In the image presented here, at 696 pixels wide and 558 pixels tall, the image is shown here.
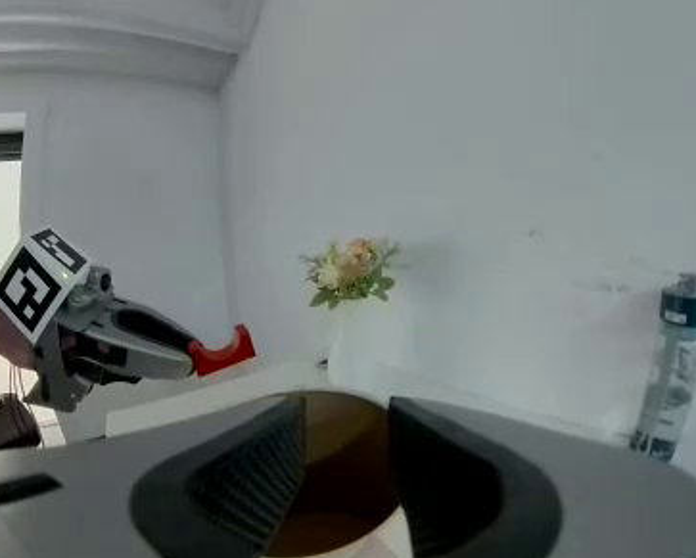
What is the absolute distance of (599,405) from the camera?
1.174ft

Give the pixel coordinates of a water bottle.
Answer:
(672,363)

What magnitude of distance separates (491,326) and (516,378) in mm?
104

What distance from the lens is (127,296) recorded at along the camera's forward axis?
4.229 feet

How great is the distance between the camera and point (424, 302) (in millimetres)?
597

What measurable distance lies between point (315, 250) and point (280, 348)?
1.620ft

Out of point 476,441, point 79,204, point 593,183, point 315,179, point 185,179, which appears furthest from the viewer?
point 185,179

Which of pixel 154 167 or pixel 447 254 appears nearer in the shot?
pixel 447 254

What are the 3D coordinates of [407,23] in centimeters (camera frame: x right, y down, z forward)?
(13.5, -56.2, 49.8)

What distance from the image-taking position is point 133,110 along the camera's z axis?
1179 mm

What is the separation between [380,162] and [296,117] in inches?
16.98

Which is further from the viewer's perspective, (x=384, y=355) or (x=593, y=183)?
(x=384, y=355)

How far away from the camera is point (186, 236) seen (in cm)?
146.5

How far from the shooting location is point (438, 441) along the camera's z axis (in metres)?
0.081

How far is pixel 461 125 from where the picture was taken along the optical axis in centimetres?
47.0

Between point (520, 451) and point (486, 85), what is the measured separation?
0.558 m

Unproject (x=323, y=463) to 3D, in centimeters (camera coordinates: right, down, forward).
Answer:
(-2.6, 19.7, 28.4)

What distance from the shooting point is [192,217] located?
147.3 cm
